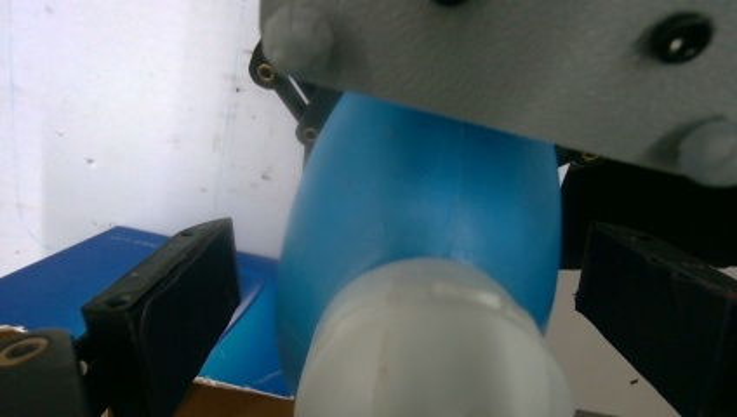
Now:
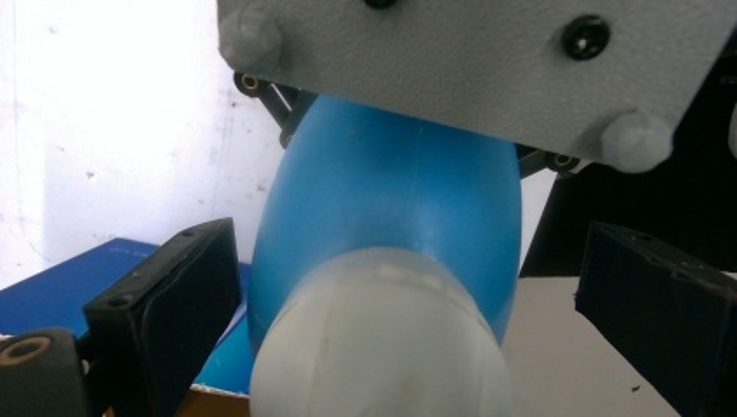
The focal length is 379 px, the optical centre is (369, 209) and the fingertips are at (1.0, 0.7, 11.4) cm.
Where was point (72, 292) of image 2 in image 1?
[70, 281]
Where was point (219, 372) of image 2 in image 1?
[224, 365]
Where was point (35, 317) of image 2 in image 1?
[33, 306]
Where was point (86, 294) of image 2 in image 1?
[84, 285]
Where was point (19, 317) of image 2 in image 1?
[18, 305]
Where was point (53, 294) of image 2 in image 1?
[51, 283]
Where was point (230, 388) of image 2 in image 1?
[234, 381]
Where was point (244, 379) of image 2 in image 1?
[250, 373]
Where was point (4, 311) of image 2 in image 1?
[2, 300]
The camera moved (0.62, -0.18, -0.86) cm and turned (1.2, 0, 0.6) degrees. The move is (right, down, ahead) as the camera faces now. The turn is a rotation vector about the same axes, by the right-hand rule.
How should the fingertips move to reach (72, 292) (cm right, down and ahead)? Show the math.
Same point in image 1: (70, 281)
Lens distortion: small
Corrected for the turn = (70, 281) rotated by (-1.2, 0, -0.6) degrees = (70, 292)
Shift in x = 70 - 72 = -2 px, too small to triangulate
Estimated depth: about 25.8 cm
Right of the camera: about -20.5 cm
Down from the camera: about 5.8 cm
Offset = (right, down, depth) - fingertips = (-20.5, 5.8, 25.8) - (1.0, 0.7, 11.4) = (-21.5, 5.1, 14.4) cm
Between the fingers? no
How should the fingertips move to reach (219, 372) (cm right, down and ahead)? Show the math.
Same point in image 1: (224, 365)
Lens distortion: small
Corrected for the turn = (224, 365) rotated by (-1.2, 0, -0.6) degrees = (224, 376)
Shift in x = 224 - 219 = 5 px, too small to triangulate
Estimated depth: about 22.5 cm
Right of the camera = (x - centre x) * depth / focal length = (219 - 369) * 22.5 / 379 = -8.9 cm
Down from the camera = (y - centre y) * depth / focal length = (372 - 209) * 22.5 / 379 = 9.7 cm
Offset = (right, down, depth) - fingertips = (-8.9, 9.7, 22.5) - (1.0, 0.7, 11.4) = (-9.9, 9.0, 11.1) cm
Between the fingers? no
